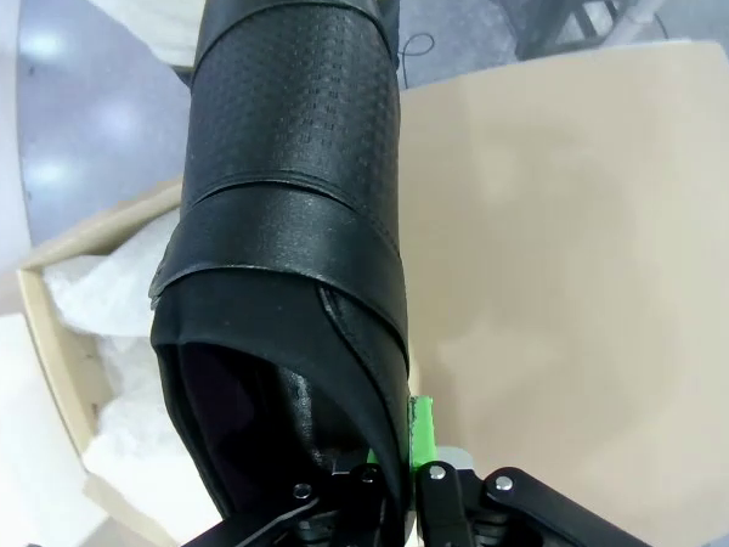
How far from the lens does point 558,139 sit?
35.4 cm

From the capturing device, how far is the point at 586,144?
349 mm

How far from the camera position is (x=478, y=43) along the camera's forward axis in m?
1.13

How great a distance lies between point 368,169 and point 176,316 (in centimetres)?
6.1

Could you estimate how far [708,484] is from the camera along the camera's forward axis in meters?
0.35

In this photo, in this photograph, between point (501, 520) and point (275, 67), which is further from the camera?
point (275, 67)

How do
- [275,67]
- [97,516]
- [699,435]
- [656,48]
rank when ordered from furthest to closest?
[97,516]
[699,435]
[656,48]
[275,67]

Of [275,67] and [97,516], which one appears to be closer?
[275,67]

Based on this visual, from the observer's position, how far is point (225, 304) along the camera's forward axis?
88mm

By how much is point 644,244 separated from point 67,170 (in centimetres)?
202.5

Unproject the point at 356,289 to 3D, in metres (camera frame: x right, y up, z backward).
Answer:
(-0.002, -0.004, -0.099)

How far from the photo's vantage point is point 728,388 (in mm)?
342

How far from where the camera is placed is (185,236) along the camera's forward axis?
99 mm

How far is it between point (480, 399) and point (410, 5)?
119.5cm

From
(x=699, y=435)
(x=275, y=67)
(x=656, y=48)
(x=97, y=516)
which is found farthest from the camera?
(x=97, y=516)

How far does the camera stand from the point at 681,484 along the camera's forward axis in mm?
362

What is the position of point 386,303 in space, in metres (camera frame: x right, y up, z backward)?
(0.005, -0.007, -0.107)

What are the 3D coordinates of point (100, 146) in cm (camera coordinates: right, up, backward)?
(-108.1, 52.9, -152.7)

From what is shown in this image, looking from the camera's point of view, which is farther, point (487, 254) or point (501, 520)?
point (487, 254)

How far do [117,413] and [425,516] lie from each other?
40.2 cm

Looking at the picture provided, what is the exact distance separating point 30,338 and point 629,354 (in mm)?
751

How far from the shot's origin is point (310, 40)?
0.11m

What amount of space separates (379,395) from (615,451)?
0.41 m
